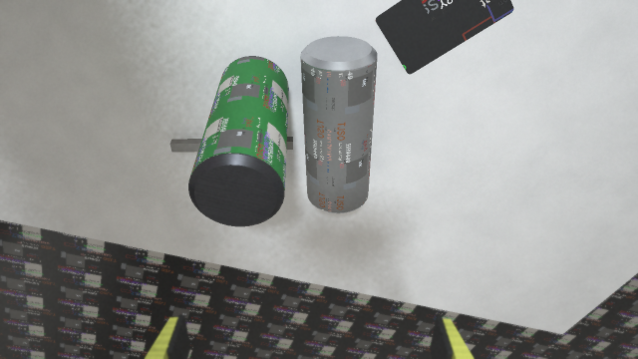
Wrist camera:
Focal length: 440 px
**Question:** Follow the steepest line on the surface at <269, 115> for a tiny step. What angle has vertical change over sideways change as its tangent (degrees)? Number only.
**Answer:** 90

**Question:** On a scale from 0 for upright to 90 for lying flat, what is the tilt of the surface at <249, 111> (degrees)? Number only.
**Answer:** 0

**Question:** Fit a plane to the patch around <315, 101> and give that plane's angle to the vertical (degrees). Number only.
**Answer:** 48

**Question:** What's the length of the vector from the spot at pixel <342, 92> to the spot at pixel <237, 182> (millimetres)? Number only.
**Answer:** 102

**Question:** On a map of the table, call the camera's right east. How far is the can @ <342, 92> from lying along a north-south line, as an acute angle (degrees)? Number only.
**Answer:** 1

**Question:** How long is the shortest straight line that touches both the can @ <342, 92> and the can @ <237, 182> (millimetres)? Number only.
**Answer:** 11

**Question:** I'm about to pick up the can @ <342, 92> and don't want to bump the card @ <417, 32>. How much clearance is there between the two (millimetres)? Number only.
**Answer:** 16

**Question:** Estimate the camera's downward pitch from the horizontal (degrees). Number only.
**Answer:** 51

